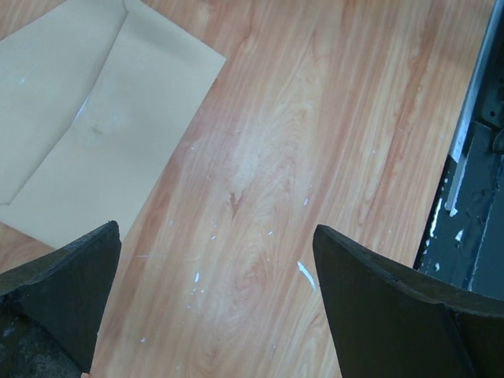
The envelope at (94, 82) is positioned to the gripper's left.
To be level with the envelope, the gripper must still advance 17.5 cm.
